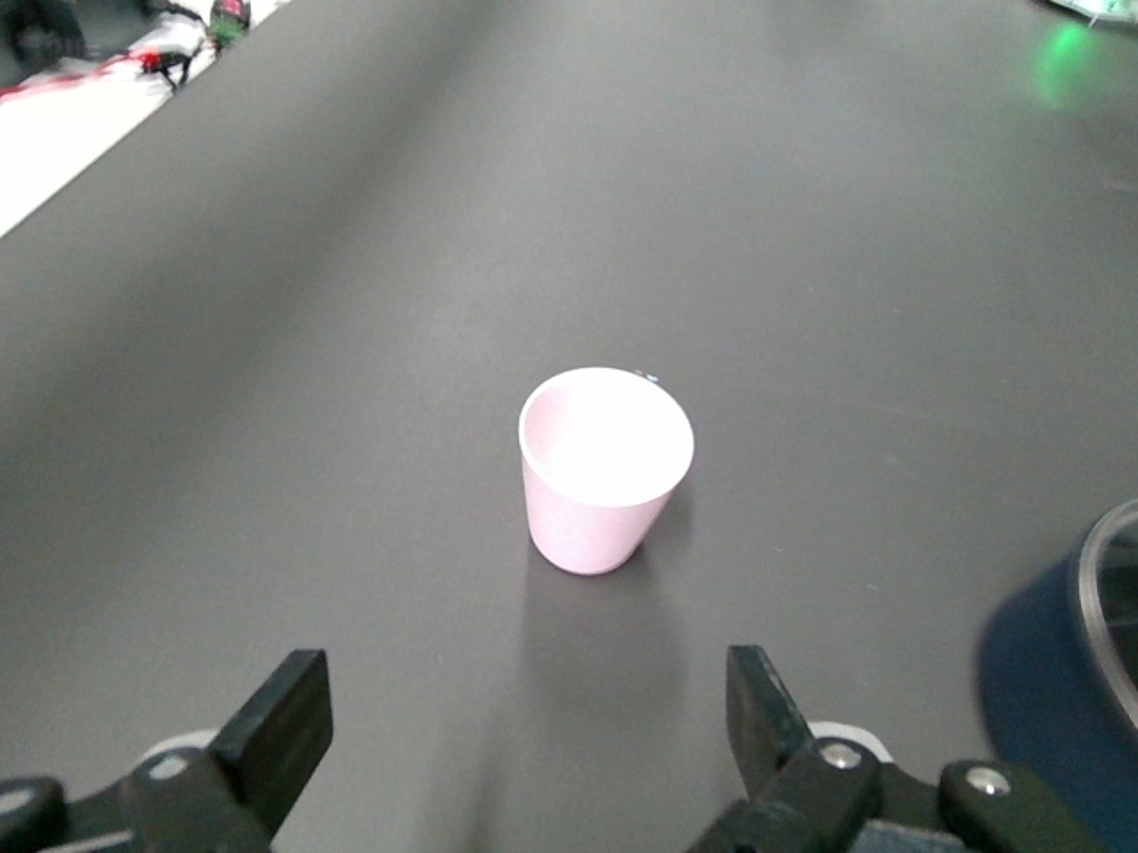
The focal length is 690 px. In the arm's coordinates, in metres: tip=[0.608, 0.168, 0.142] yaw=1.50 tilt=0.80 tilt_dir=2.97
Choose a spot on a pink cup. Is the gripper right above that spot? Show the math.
Pink cup: pixel (607, 470)
Spot straight below the gripper: (517, 819)
Offset right in the image ≈ 0.037 m
Offset up in the image ≈ 0.151 m
Image right, in the arm's axes = (cos(yaw), sin(yaw)) = (cos(1.50), sin(1.50)) = (0.071, 0.997)
Image up, in the arm's axes = (-sin(yaw), cos(yaw)) = (-0.997, 0.071)
Move = offset right · image right + offset up · image up = 0.037 · (0.071, 0.997) + 0.151 · (-0.997, 0.071) = (-0.148, 0.048) m
Goal = tip + move = (0.608, 0.168) + (-0.148, 0.048) = (0.460, 0.216) m
Length of the move = √((-0.148)² + 0.048²) = 0.156 m
Lined up (within 0.02 m)? 0.156 ≥ 0.02, so no
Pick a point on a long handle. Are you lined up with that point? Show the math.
Long handle: pixel (1067, 692)
Spot straight below the gripper: (517, 819)
Offset right in the image ≈ 0.220 m
Offset up in the image ≈ 0.038 m
Image right, in the arm's axes = (cos(yaw), sin(yaw)) = (cos(1.50), sin(1.50)) = (0.071, 0.997)
Image up, in the arm's axes = (-sin(yaw), cos(yaw)) = (-0.997, 0.071)
Move = offset right · image right + offset up · image up = 0.220 · (0.071, 0.997) + 0.038 · (-0.997, 0.071) = (-0.022, 0.222) m
Goal = tip + move = (0.608, 0.168) + (-0.022, 0.222) = (0.586, 0.390) m
Length of the move = √((-0.022)² + 0.222²) = 0.223 m
Lined up (within 0.02 m)? 0.223 ≥ 0.02, so no
